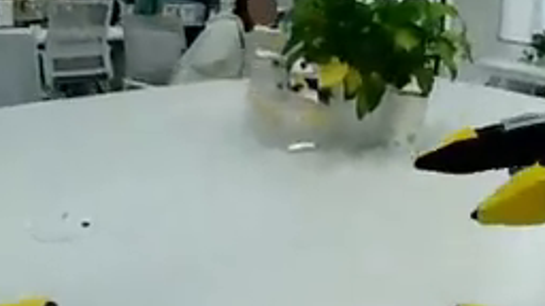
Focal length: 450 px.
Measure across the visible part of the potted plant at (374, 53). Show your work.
Physical span ≈ 30.2 cm
Edges: (290, 26), (438, 74)
Apparent span = √((438 − 290)² + (74 − 26)²) = 156 px
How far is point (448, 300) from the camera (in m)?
0.38
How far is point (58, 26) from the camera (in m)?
2.77
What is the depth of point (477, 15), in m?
4.91
